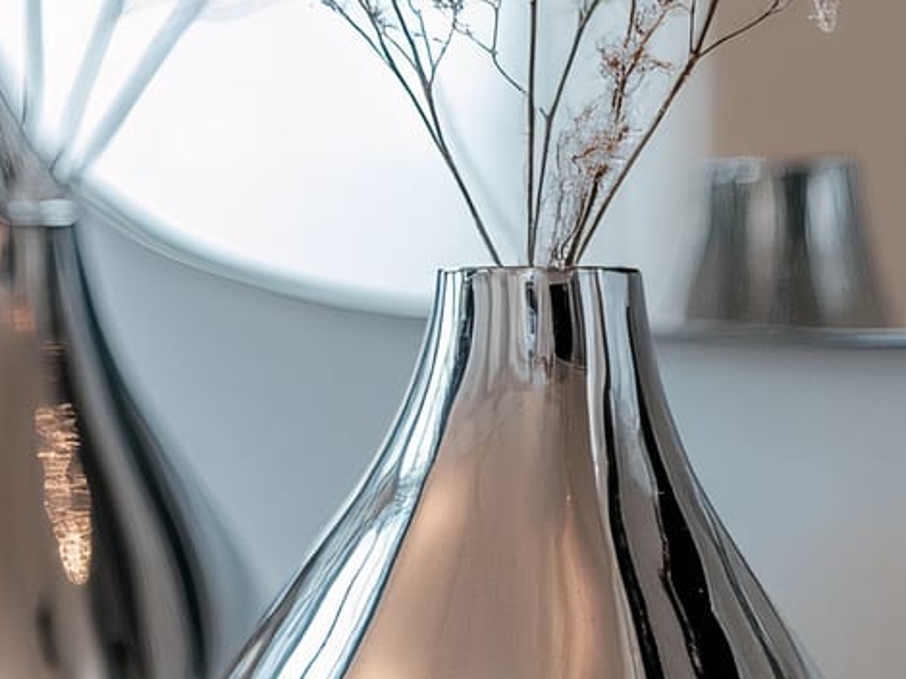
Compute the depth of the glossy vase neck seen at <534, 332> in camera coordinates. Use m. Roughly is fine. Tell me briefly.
The camera is separated from the glossy vase neck seen at <534, 332> by 0.92 m.
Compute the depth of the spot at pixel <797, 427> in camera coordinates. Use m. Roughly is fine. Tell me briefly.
The camera is separated from the spot at pixel <797, 427> by 1.03 m.
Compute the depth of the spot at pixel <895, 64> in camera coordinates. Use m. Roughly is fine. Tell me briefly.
The camera is separated from the spot at pixel <895, 64> by 0.99 m.
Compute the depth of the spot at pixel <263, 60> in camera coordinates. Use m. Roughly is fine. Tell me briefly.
The camera is separated from the spot at pixel <263, 60> by 1.07 m.
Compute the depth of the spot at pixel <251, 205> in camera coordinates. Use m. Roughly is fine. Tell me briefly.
The camera is separated from the spot at pixel <251, 205> by 1.08 m.
